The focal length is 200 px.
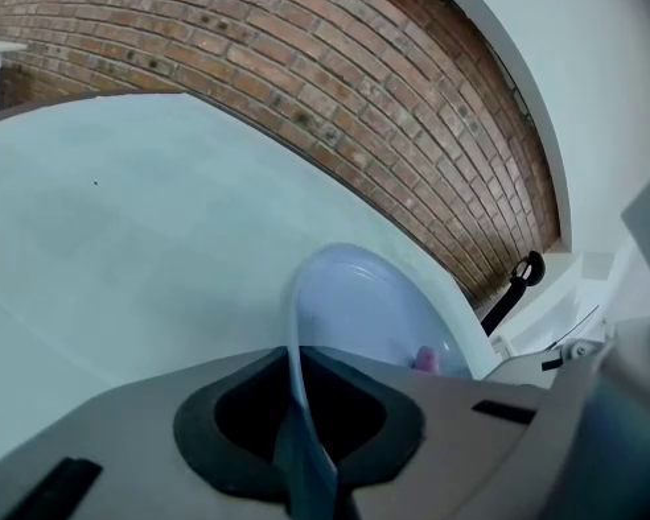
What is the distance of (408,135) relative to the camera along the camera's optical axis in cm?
54.6

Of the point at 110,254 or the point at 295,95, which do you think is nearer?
the point at 110,254

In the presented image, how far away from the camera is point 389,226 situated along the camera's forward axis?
58.0 centimetres

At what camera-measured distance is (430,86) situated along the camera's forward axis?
45.0 cm

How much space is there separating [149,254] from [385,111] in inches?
25.86

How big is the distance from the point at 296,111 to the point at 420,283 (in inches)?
21.70

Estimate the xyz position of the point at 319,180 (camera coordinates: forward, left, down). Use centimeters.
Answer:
(43.5, 1.0, -18.2)

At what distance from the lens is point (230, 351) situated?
0.100 metres

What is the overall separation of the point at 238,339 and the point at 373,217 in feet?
1.583

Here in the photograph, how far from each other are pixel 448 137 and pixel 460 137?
5.0 cm

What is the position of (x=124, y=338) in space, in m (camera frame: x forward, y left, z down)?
(0.063, 0.092, 0.040)

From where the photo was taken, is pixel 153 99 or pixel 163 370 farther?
pixel 153 99

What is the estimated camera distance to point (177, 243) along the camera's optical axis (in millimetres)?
114

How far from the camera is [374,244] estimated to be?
385 millimetres

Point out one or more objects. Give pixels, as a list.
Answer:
- brick wall (264, 32)

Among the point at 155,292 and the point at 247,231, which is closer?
the point at 155,292

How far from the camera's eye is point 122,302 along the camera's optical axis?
0.070m

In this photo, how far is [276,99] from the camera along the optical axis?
44.4cm
